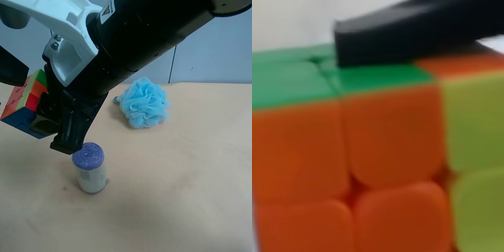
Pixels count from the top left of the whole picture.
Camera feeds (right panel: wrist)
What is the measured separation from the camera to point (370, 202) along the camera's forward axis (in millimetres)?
135

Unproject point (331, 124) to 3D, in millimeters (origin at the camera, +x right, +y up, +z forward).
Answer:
(-9, 0, 129)

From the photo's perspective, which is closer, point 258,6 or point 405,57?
point 405,57

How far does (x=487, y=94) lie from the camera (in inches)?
5.23

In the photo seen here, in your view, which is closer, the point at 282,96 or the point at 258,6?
the point at 282,96

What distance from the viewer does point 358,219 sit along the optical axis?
0.136 metres

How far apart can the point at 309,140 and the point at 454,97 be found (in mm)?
29

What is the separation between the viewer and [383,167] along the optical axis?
0.134m

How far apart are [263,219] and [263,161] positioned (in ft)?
0.040

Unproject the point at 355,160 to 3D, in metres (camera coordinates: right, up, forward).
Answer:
(-0.004, -0.007, 0.132)

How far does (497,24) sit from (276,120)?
5.3 centimetres

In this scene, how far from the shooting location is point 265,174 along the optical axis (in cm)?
12.9

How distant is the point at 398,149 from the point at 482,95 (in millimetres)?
20

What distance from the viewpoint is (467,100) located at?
13.3 cm

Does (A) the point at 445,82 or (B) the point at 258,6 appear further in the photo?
(B) the point at 258,6

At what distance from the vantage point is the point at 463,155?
0.136 meters

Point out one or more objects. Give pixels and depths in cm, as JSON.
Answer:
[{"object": "multicoloured puzzle cube", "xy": [380, 207], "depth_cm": 13.5}]

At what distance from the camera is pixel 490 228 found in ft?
0.467
